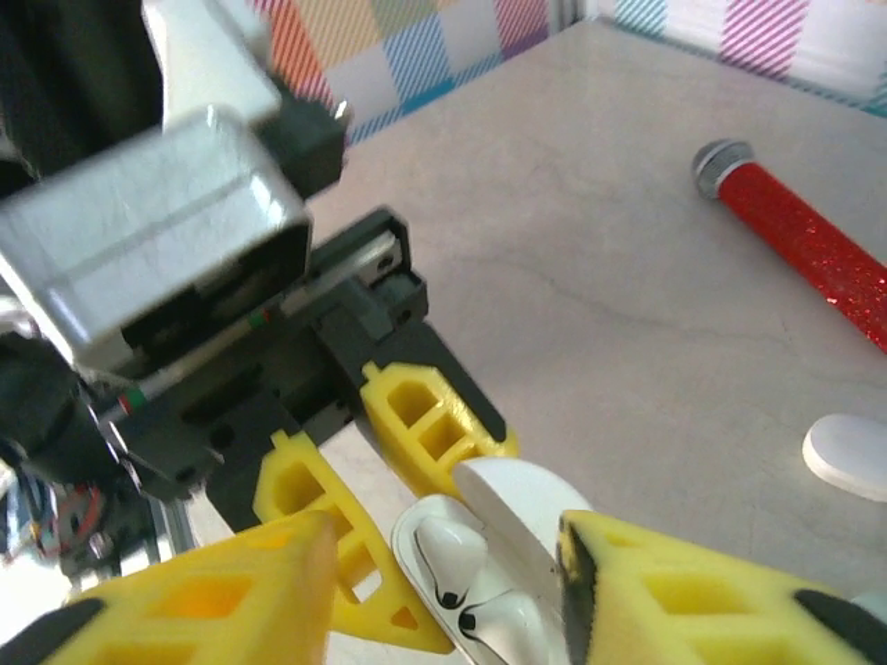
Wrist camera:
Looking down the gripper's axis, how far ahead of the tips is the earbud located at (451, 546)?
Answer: 0.7 in
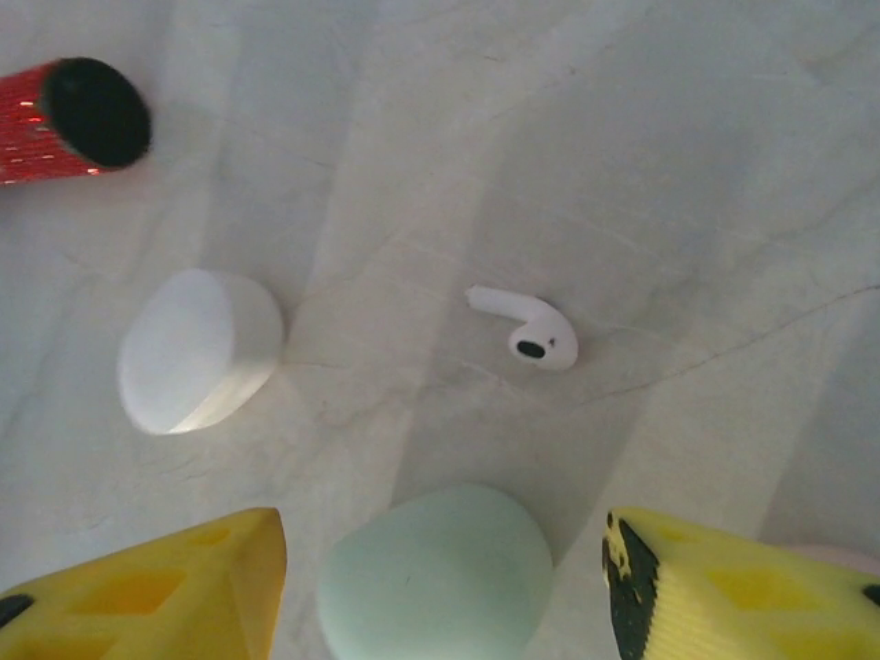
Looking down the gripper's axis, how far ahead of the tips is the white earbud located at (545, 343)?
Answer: 1.5 in
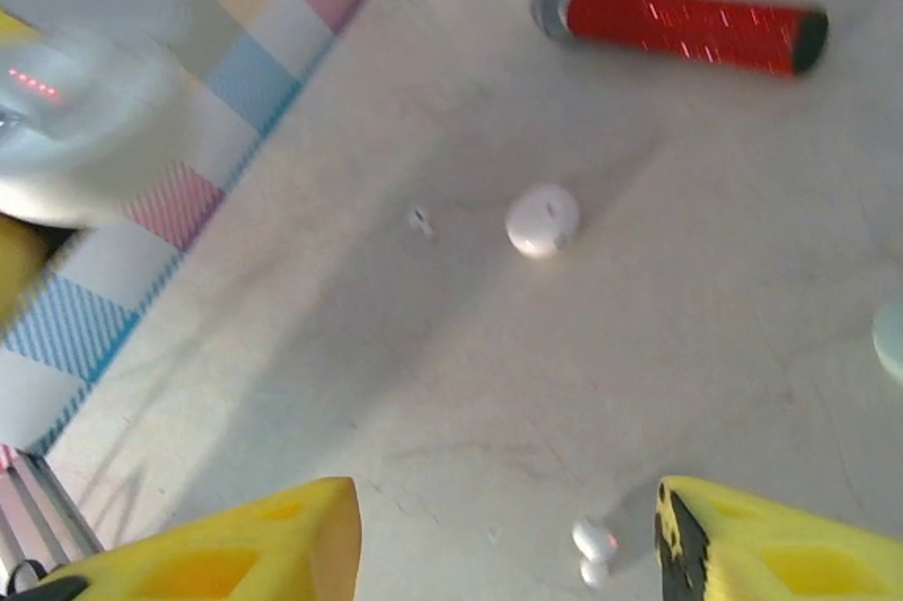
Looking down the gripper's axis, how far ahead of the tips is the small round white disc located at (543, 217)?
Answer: 11.7 in
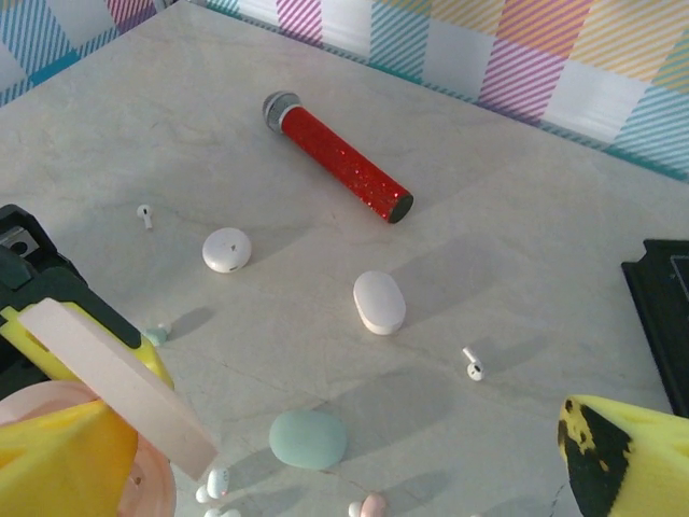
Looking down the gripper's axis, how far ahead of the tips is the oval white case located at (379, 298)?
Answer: 10.2 in
